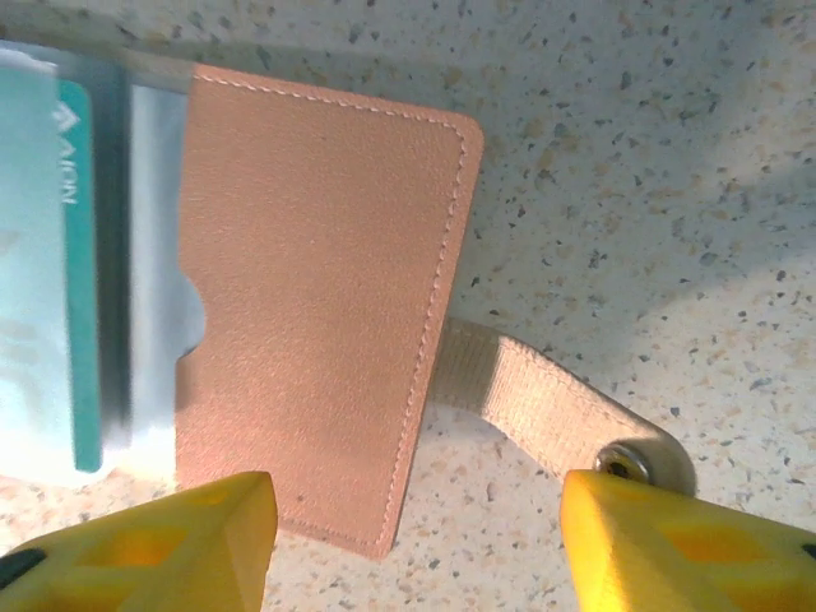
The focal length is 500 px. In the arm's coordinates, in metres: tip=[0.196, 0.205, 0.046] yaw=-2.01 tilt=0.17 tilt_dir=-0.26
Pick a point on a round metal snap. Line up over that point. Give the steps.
Round metal snap: at (625, 462)
Going straight down, the gripper lands at: (419, 443)
Error right in the image: about 0.035 m
Error up in the image: about 0.012 m (measured parallel to the ground, though from here the point appears below the landing spot)
Image right, in the arm's axes = (cos(yaw), sin(yaw)) = (cos(-2.01), sin(-2.01)) = (-0.425, -0.905)
Image up, in the arm's axes = (-sin(yaw), cos(yaw)) = (0.905, -0.425)
Move = error right * image right + error up * image up = 0.035 * (-0.425, -0.905) + 0.012 * (0.905, -0.425) = (-0.004, -0.037) m
New position = tip + move = (0.196, 0.205) + (-0.004, -0.037) = (0.192, 0.168) m
Length of the move = sqrt((-0.004)^2 + (-0.037)^2) = 0.037 m
Lined up to begin with (within 0.02 m)? 0.037 >= 0.02, so no
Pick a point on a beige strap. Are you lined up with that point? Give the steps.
Beige strap: at (536, 395)
Going straight down, the gripper lands at: (419, 443)
Error right in the image: about 0.024 m
Error up in the image: about 0.015 m
Image right, in the arm's axes = (cos(yaw), sin(yaw)) = (cos(-2.01), sin(-2.01)) = (-0.425, -0.905)
Image up, in the arm's axes = (-sin(yaw), cos(yaw)) = (0.905, -0.425)
Move = error right * image right + error up * image up = 0.024 * (-0.425, -0.905) + 0.015 * (0.905, -0.425) = (0.003, -0.028) m
New position = tip + move = (0.196, 0.205) + (0.003, -0.028) = (0.199, 0.177) m
Length of the move = sqrt(0.003^2 + (-0.028)^2) = 0.028 m
Lined up (within 0.02 m)? 0.028 >= 0.02, so no
